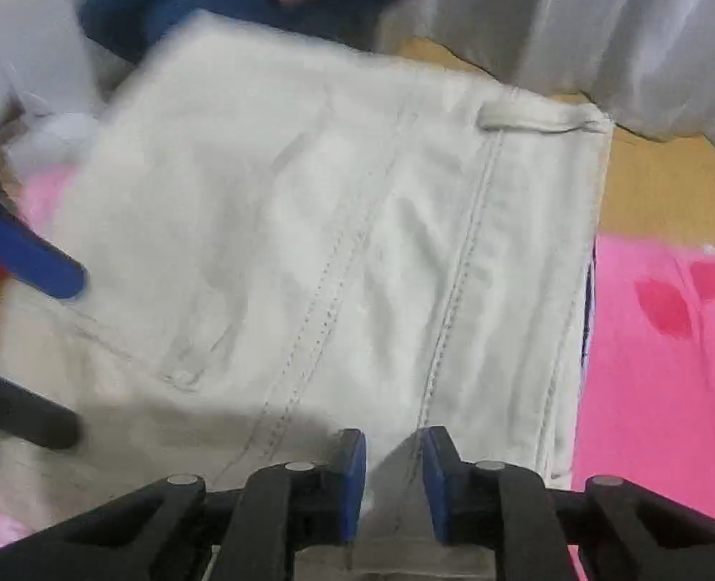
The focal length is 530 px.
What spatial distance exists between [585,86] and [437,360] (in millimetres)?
1119

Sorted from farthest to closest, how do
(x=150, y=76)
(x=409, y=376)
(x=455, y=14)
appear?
(x=455, y=14) > (x=150, y=76) > (x=409, y=376)

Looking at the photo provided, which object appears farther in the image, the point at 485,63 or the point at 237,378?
the point at 485,63

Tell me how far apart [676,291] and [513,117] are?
0.664 feet

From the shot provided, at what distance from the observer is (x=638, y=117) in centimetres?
101.4

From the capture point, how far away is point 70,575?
0.057 metres

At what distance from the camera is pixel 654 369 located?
0.300 m

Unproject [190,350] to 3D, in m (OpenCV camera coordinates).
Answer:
(-0.059, 0.020, 0.182)

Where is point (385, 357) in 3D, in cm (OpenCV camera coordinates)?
(0.9, 2.2, 17.1)

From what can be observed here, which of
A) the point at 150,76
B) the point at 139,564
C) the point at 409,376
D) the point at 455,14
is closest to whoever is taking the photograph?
the point at 139,564

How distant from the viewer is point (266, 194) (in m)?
0.212

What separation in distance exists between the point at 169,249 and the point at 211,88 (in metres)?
0.098

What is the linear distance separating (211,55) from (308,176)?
0.372ft

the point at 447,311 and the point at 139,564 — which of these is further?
the point at 447,311

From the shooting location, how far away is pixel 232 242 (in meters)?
0.203

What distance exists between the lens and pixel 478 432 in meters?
0.156

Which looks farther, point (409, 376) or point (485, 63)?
point (485, 63)

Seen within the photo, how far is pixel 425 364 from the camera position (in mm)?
168

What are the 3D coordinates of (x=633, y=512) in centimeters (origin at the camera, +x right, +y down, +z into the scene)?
(4.5, 3.5, 7.3)

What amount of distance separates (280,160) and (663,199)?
951mm

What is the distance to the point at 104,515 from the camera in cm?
7.5

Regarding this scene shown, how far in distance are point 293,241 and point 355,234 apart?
0.92 inches

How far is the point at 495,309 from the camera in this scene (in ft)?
0.574
